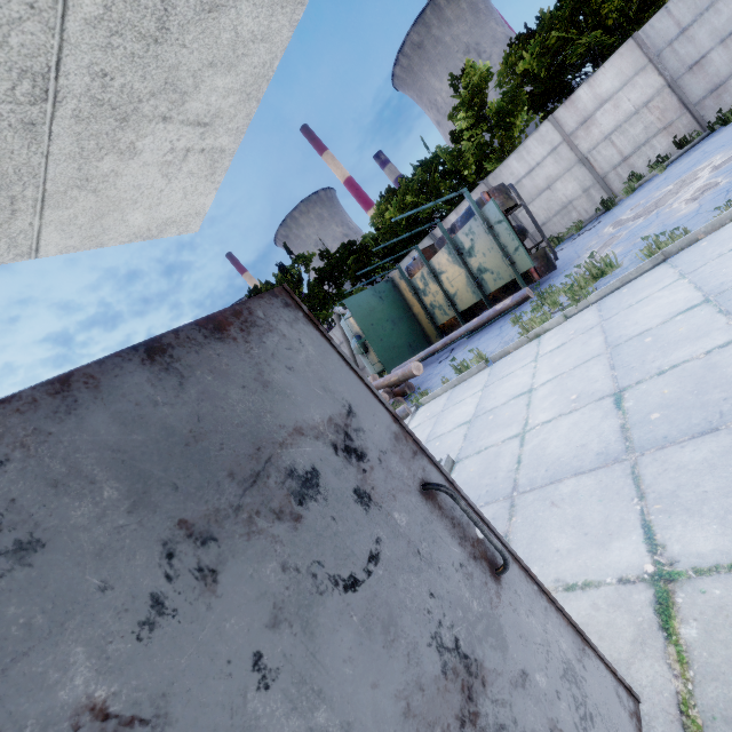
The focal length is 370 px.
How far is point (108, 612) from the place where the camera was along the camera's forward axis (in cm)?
64

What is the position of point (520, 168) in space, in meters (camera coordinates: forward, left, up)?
(13.68, -5.79, 7.37)

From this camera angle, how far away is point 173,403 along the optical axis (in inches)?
35.0

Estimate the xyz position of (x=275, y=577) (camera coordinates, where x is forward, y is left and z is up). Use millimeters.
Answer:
(836, 208, -482)

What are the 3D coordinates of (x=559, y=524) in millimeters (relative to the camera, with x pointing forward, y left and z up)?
(2646, -1402, -1145)

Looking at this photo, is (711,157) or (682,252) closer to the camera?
(682,252)

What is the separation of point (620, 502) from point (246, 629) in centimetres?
259

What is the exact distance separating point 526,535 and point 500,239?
28.1ft

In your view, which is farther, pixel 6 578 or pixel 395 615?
pixel 395 615

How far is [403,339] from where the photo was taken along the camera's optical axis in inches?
555

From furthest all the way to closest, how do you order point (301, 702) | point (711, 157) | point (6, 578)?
point (711, 157), point (301, 702), point (6, 578)

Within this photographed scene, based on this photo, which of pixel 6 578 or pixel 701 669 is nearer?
pixel 6 578

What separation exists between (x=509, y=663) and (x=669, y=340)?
370 cm

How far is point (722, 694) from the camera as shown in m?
1.40

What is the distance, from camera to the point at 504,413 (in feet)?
15.9

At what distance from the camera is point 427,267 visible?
12.3m

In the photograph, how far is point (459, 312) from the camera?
1230 centimetres

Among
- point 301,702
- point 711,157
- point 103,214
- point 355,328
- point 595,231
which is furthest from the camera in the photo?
point 355,328

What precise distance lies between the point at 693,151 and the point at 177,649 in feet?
49.9

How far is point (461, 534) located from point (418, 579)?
29 cm

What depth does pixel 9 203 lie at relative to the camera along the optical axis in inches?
42.6

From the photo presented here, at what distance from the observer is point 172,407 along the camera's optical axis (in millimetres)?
881

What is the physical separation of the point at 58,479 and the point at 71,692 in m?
0.34
